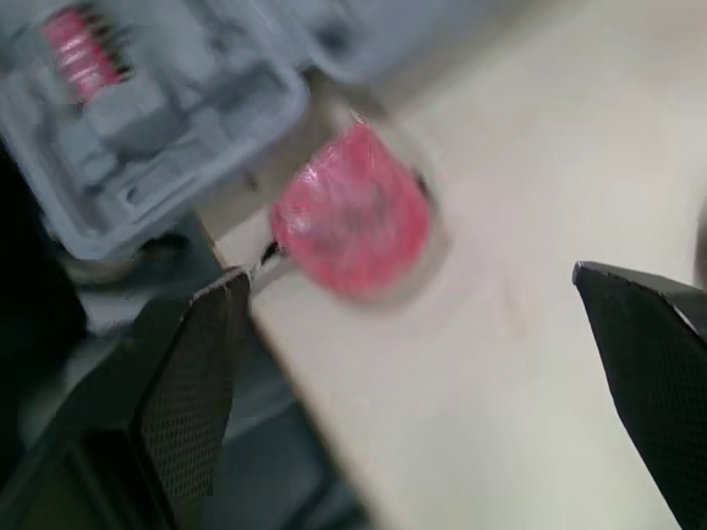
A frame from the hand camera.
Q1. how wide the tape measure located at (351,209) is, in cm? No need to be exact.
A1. 6 centimeters

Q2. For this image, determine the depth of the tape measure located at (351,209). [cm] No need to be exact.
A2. 19 centimeters

